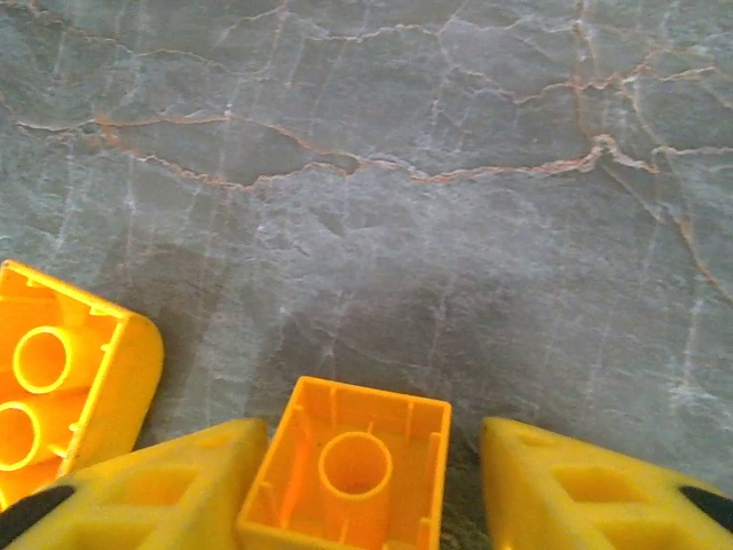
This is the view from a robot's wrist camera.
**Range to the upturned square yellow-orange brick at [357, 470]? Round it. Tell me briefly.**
The camera is 9 centimeters from the upturned square yellow-orange brick at [357, 470].

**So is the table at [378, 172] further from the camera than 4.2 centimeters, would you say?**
yes

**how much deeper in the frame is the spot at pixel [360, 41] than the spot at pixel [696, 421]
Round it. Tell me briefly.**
The gap is 2 centimeters.

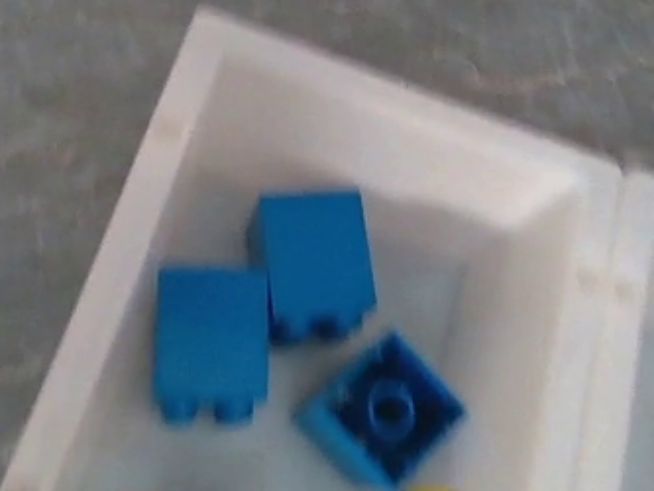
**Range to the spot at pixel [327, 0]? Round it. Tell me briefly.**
The camera is 30 centimeters from the spot at pixel [327, 0].

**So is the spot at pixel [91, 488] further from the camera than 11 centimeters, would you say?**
yes

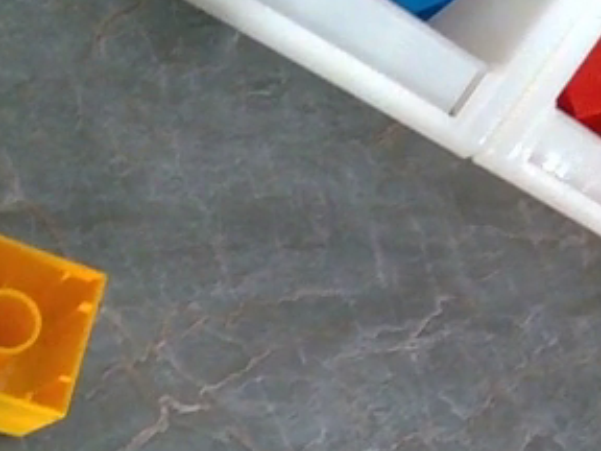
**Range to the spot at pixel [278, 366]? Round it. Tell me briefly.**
The camera is 24 centimeters from the spot at pixel [278, 366].

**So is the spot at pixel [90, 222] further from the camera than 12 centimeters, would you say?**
yes

